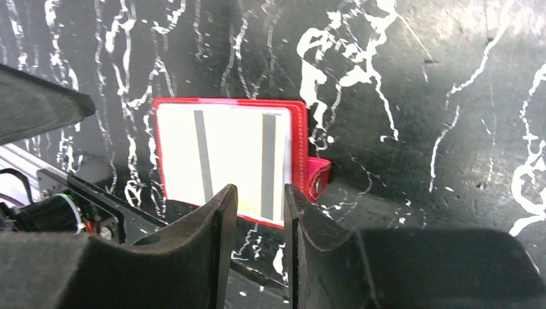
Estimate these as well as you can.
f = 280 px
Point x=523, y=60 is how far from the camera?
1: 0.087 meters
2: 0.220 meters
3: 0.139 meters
3
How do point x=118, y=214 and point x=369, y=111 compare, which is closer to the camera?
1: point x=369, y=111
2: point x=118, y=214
1
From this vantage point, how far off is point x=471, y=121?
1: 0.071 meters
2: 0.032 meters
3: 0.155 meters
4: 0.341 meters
3
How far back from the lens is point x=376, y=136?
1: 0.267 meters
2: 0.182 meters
2
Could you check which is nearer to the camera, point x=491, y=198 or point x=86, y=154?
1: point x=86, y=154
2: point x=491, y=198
2
